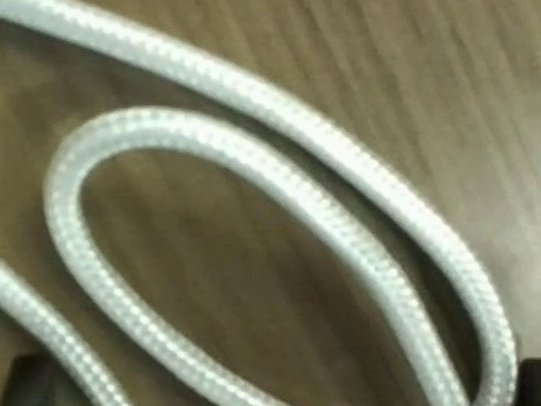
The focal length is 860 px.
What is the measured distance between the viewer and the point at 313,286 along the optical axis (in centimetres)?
16.0

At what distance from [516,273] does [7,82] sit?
9.8 centimetres

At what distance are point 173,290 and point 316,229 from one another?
0.094 feet

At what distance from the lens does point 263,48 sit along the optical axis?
150mm

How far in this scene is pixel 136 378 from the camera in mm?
158

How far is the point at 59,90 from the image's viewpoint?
0.14 meters

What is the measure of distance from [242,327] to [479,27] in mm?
66

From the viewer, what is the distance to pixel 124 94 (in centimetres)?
14.7

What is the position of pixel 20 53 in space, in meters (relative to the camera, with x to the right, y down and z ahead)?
(-0.042, -0.025, 0.142)

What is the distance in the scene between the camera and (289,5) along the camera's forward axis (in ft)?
0.49

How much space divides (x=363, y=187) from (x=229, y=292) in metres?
0.03

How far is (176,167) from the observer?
0.497 ft

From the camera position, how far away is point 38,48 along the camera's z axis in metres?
0.14

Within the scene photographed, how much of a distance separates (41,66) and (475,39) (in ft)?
0.24

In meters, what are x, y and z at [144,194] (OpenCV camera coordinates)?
(-0.022, -0.002, 0.151)

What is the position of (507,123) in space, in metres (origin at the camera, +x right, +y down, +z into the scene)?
(0.040, -0.013, 0.161)

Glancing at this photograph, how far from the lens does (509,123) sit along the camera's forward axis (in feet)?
0.53

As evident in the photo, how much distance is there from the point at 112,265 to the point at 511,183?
0.238 feet
